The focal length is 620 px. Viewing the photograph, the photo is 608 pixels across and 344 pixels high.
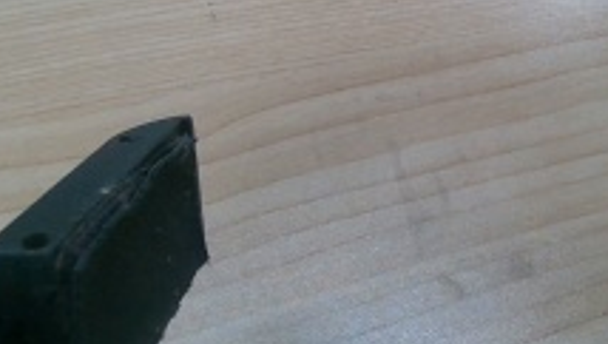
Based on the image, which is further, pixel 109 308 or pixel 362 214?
pixel 362 214

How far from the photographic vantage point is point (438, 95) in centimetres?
16.0

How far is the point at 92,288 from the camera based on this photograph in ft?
0.23

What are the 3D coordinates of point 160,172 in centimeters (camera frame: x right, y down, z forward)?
(-1.9, 0.0, 8.5)

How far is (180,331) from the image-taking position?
0.444ft

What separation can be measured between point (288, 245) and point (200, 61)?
0.06 m

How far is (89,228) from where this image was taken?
0.07 metres

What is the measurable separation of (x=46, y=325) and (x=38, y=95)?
0.397 feet

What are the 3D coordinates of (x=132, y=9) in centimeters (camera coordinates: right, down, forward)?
(-5.1, -4.9, 19.0)

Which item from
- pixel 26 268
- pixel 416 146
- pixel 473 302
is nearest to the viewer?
pixel 26 268

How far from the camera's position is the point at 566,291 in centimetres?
12.9

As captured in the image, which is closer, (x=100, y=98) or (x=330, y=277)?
(x=330, y=277)

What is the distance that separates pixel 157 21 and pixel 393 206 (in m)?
0.09

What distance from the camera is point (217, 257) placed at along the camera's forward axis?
0.14 m

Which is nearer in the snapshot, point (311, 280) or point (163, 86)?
point (311, 280)

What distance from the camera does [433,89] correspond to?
0.16 meters

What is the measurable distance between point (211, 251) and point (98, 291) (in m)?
0.07

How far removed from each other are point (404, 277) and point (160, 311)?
0.207ft

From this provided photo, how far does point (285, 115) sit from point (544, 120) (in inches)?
2.65

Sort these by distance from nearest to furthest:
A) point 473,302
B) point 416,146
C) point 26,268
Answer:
point 26,268 → point 473,302 → point 416,146

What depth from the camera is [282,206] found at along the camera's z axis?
5.84 inches

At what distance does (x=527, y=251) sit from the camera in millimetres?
135

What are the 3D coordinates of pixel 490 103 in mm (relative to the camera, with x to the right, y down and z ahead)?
(49, -18, 157)
